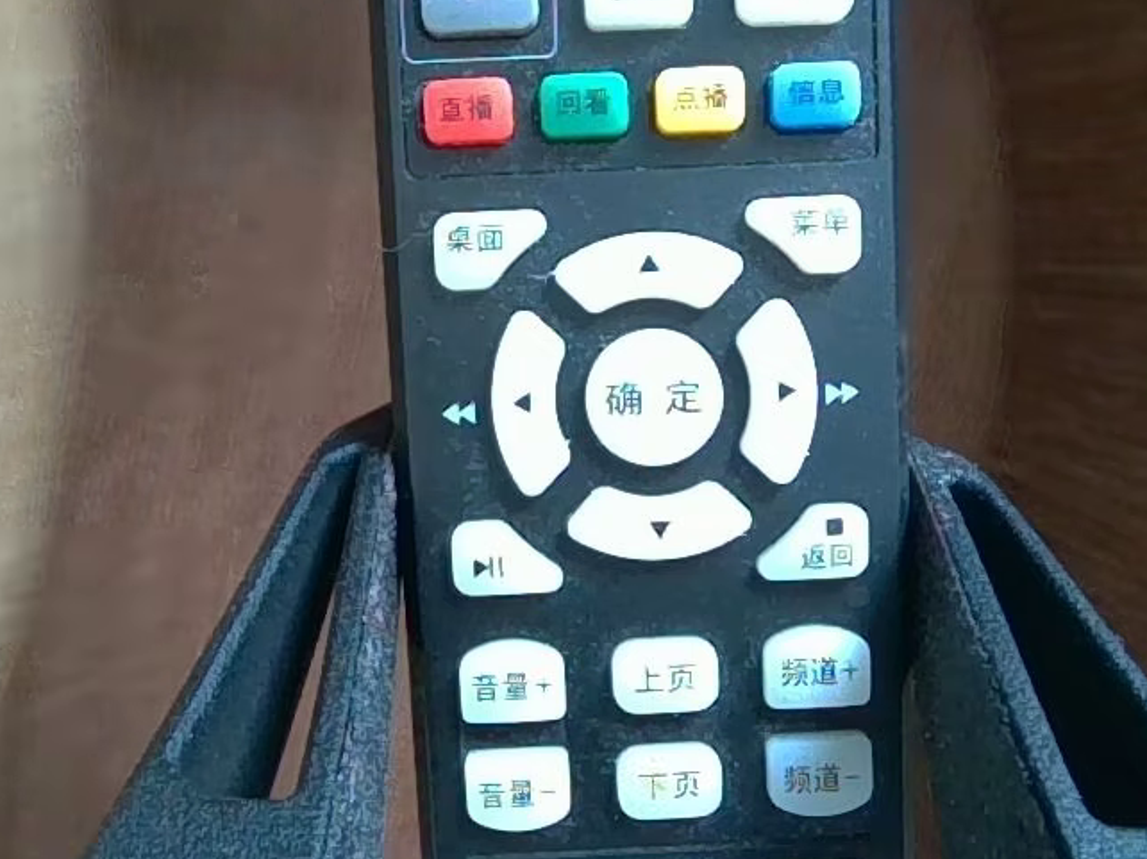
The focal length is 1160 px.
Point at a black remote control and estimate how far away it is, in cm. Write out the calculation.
Position in the image: (644, 381)
Edges: (401, 488), (904, 475)
Apparent span = √((904 - 401)² + (488 - 475)²) = 503 px
Physical span ≈ 4.5 cm
Distance from the camera = focal length × physical span / apparent span = 1160 × 4.5 / 503 = 10.4 cm
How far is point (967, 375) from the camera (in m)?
0.259
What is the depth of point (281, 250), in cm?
25.0
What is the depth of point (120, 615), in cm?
25.3
